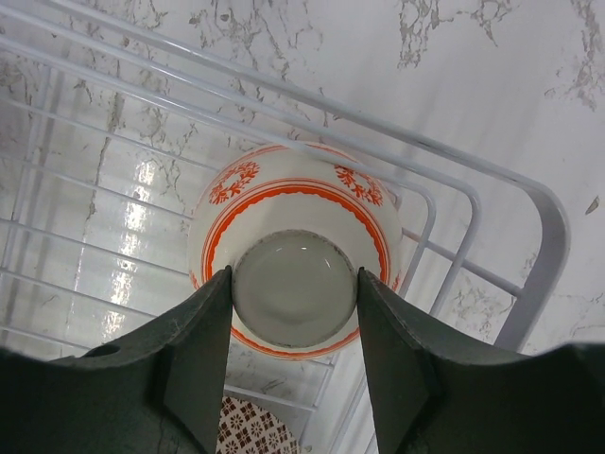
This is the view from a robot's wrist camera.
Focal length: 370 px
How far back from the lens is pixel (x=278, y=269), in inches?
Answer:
5.4 inches
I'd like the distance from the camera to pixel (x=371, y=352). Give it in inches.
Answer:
4.7 inches
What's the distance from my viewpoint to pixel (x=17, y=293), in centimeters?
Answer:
22.2 centimeters
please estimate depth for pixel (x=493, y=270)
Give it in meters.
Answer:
0.234 meters
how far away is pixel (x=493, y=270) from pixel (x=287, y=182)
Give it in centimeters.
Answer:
15.9 centimeters
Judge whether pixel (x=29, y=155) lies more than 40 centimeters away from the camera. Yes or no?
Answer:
no
